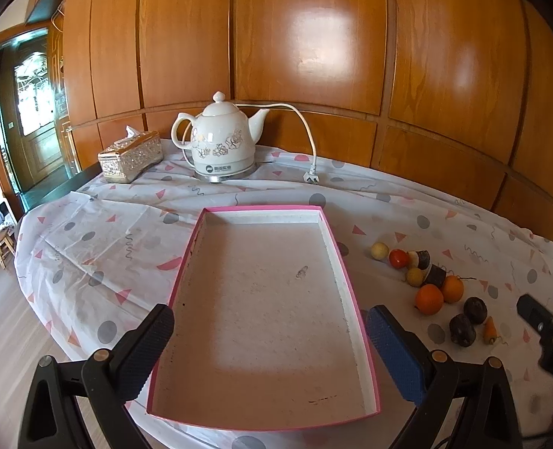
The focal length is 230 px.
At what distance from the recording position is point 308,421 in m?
0.141

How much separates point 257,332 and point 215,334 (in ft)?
0.143

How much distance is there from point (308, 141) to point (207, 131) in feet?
0.812

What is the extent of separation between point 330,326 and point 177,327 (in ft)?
0.534

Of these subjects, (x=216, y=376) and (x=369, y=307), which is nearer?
(x=216, y=376)

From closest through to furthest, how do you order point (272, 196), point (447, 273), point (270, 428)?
point (270, 428), point (447, 273), point (272, 196)

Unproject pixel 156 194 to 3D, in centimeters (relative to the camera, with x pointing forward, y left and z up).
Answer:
(45.5, 26.0, 6.7)

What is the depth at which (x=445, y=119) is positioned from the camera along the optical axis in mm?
388

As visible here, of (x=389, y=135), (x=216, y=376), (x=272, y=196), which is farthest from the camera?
(x=389, y=135)

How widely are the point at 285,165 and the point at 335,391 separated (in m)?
0.503

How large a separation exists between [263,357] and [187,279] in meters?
0.134

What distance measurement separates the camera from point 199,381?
0.552 ft

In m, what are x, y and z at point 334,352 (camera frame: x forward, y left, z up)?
(0.197, -0.058, -0.125)

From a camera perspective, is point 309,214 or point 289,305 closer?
point 289,305

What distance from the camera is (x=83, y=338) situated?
0.188 meters

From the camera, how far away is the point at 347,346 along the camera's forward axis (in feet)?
0.664

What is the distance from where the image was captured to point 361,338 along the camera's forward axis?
189 mm

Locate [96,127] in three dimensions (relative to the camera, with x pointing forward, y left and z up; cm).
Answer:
(78.2, 84.7, 47.9)

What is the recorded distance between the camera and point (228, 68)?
0.503 m

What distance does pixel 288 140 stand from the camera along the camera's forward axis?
1.865 feet

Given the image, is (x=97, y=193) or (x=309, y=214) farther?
(x=97, y=193)

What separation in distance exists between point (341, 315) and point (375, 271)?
0.317 feet

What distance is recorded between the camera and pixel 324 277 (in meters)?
0.279
